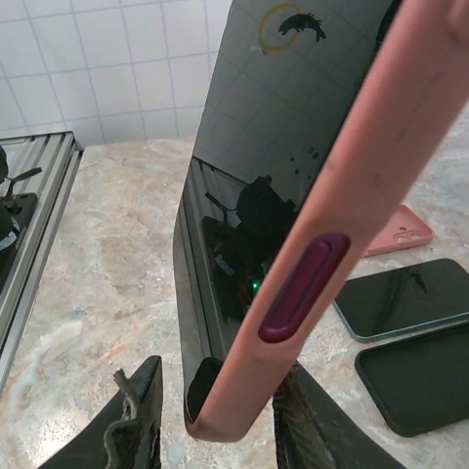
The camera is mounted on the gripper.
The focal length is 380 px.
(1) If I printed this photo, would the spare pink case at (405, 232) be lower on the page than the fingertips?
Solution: No.
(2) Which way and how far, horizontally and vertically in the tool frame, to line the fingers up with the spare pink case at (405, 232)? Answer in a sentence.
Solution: Shift 22.1cm to the right and 12.0cm down.
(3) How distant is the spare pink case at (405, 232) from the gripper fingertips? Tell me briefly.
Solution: My estimate: 42.1cm.
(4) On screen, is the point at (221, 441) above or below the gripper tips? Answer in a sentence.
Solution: In the camera image, the point at (221, 441) is below the gripper tips.
